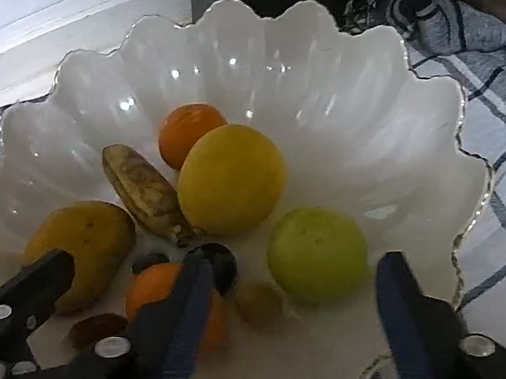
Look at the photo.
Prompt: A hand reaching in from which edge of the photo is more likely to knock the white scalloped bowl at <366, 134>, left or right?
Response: right

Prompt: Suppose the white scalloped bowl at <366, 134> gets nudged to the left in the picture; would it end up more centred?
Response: yes

